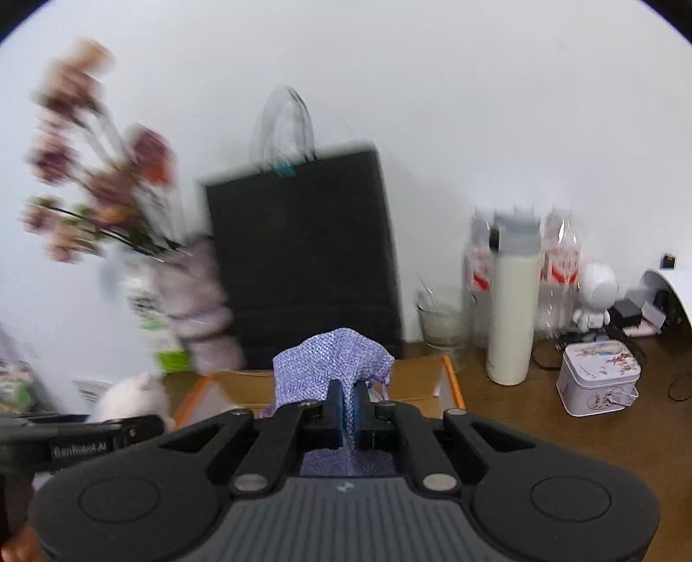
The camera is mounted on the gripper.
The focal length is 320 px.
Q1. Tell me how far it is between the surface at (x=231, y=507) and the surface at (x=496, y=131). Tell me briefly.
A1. approx 0.508 metres

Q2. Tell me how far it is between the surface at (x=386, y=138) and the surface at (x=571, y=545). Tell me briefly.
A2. approx 0.485 metres

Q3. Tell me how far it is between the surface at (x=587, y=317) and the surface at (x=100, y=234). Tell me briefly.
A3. approx 0.808 metres

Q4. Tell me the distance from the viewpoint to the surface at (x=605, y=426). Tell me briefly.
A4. Depth: 0.287 metres.

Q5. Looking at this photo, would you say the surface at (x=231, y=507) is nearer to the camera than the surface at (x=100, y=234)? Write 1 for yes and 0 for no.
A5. 1

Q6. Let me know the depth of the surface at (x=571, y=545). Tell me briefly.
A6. 0.032 metres from the camera.

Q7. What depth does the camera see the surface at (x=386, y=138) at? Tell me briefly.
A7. It's roughly 0.419 metres from the lens.

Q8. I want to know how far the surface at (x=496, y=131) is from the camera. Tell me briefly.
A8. Its depth is about 0.381 metres.

